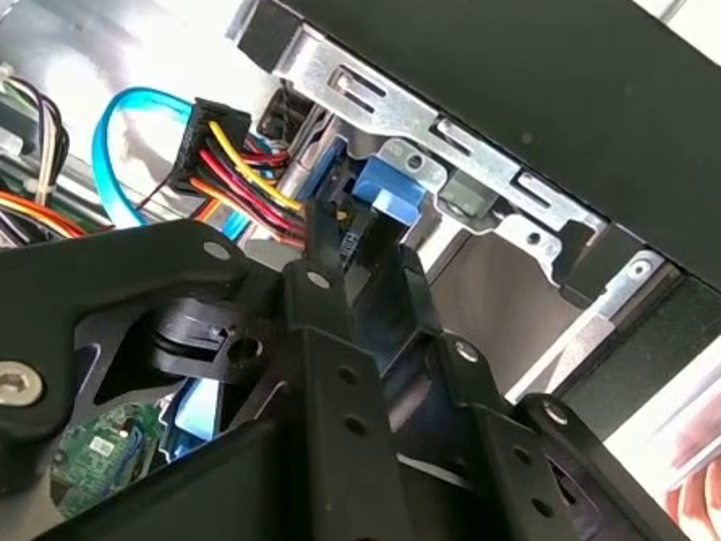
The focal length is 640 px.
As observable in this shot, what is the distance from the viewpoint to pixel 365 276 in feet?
0.563

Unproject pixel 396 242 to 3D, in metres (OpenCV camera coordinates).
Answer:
(0.009, -0.007, 0.168)

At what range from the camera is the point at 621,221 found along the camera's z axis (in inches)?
5.73

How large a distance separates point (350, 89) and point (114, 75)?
0.670 ft

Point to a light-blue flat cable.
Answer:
(101, 162)

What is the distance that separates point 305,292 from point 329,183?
0.057 m

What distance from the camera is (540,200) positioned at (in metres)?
0.149

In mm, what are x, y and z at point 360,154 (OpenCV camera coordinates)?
(0, -28, 157)

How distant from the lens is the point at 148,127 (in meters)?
0.308

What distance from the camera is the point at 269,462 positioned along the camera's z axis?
0.080m

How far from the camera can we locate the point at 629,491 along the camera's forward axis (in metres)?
0.108

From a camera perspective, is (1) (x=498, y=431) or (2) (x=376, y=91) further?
(2) (x=376, y=91)

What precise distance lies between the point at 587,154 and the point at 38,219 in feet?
0.611

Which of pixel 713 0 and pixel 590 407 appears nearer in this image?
pixel 590 407

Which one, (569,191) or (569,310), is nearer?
(569,191)

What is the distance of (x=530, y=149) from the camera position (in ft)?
0.453

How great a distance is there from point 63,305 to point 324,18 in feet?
0.254

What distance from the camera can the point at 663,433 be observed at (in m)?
0.391
